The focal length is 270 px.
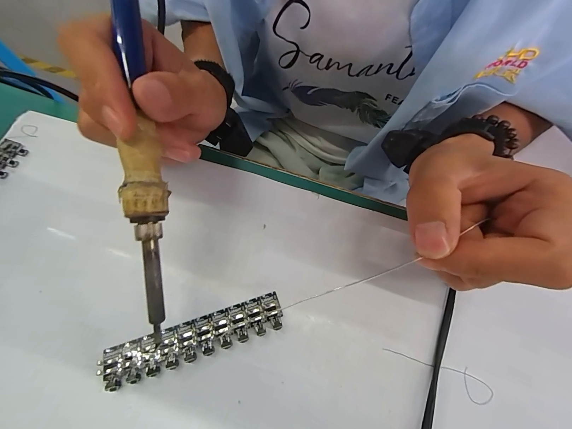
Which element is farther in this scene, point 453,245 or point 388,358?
point 388,358

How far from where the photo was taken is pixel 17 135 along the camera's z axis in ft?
0.713

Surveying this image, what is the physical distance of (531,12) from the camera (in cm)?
16.3

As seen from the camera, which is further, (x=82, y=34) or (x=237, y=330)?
(x=237, y=330)

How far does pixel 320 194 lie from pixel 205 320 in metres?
0.124

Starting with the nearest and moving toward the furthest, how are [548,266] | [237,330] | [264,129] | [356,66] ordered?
[548,266], [237,330], [356,66], [264,129]

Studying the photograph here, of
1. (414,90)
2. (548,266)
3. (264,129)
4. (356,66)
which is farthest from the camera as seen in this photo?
(264,129)

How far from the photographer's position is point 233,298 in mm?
183

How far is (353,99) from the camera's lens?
0.312 metres

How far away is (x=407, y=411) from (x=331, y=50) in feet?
0.934

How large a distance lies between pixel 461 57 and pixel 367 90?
0.364 ft

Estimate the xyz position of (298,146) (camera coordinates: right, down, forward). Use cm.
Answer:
(2.0, -10.6, 42.2)

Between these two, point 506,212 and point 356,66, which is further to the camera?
point 356,66

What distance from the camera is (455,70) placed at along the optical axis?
0.659 ft

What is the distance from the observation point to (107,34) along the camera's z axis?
5.32 inches

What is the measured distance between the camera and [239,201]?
0.210 meters

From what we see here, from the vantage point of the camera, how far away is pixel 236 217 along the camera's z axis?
0.206 metres

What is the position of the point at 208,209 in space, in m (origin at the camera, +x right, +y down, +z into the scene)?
(-0.058, -0.004, 0.202)

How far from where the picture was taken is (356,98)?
311 millimetres

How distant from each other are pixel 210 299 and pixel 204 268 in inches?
0.84

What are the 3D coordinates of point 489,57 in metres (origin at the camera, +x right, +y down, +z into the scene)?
(0.140, -0.108, 0.186)

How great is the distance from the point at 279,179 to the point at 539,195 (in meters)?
0.160

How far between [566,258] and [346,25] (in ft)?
0.722
